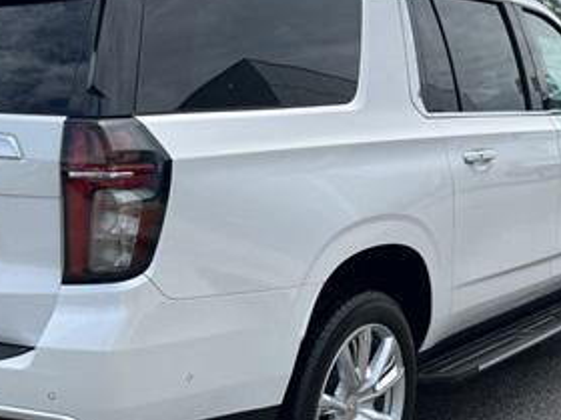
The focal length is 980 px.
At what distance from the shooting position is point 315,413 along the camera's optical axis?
315cm

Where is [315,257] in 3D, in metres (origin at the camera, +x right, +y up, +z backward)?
(0.10, -0.15, -3.05)

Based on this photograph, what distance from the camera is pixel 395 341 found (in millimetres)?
3591

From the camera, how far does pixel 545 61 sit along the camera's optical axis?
499 centimetres

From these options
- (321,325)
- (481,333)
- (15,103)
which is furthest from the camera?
(481,333)

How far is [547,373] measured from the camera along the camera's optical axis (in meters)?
5.33

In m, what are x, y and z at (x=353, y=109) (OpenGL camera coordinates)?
(0.24, 0.34, -3.35)

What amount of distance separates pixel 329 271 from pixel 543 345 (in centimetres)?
309

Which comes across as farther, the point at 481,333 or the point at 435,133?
the point at 481,333

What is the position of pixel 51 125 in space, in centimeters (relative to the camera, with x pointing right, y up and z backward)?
(-60, 22, -252)

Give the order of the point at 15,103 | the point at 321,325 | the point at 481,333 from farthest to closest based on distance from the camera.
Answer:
the point at 481,333 > the point at 321,325 > the point at 15,103

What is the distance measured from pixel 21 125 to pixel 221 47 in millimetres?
680

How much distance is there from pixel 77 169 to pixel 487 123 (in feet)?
7.14

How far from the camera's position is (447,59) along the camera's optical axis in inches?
158

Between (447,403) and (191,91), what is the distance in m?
2.64

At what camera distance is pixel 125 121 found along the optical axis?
2.54 meters

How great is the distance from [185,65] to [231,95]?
18 centimetres

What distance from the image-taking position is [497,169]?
415cm

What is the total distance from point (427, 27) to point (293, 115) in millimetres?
1087

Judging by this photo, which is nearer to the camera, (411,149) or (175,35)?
(175,35)

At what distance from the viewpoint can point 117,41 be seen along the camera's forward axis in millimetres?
2613

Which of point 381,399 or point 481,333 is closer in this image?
point 381,399

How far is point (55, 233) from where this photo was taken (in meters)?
2.51
